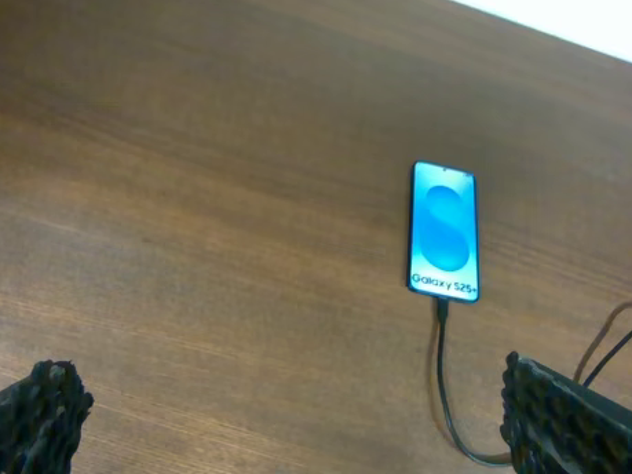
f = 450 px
Tell me how far the end effector's fingertips are from the phone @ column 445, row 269. Measure in inches.
around 15.4in
